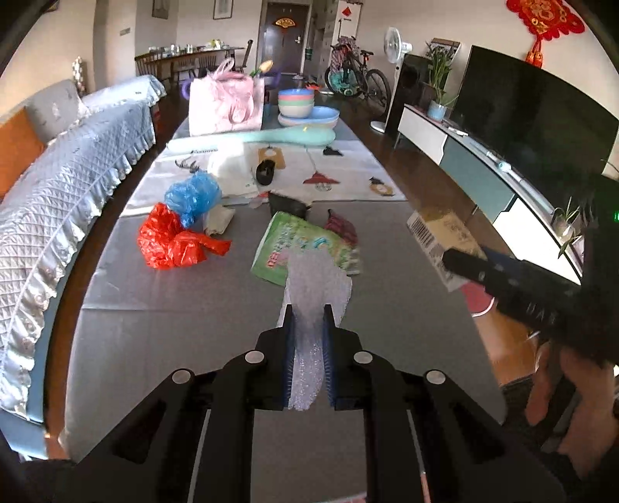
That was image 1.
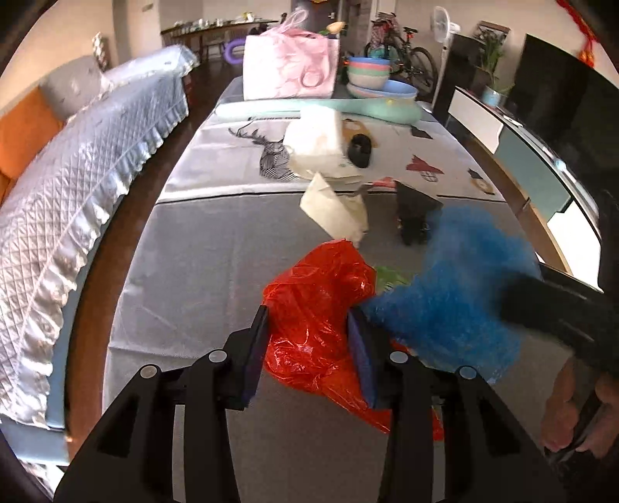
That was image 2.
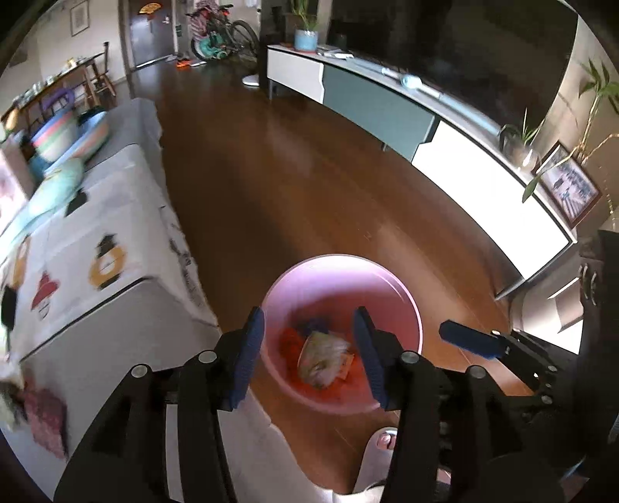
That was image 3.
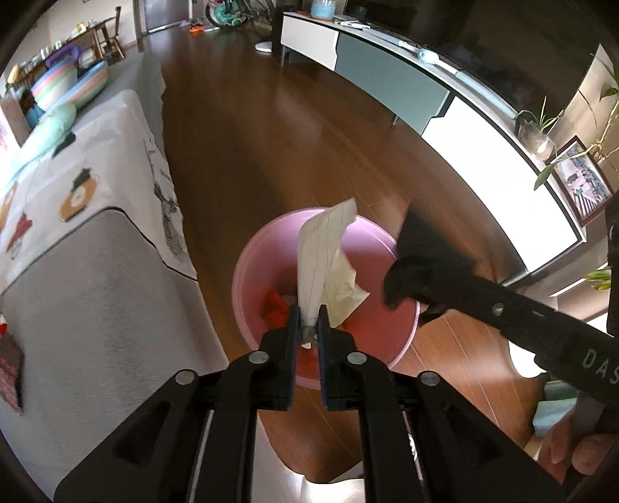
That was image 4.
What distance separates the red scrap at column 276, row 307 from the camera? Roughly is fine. 17 inches.
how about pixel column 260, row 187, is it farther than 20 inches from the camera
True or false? True.
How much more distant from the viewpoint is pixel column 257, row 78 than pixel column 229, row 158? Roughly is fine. 14 inches.
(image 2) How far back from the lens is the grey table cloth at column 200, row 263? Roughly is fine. 9 inches.
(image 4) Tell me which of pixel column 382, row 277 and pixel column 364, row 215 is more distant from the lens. Pixel column 364, row 215.
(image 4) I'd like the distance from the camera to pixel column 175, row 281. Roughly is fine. 11 inches.
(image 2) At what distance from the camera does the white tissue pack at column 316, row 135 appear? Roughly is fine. 13 inches.
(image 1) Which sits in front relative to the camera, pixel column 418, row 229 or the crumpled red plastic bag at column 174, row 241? Pixel column 418, row 229.
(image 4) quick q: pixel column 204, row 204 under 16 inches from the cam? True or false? False.
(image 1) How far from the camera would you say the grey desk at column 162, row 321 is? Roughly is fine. 9 inches.
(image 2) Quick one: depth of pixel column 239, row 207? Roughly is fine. 11 inches.
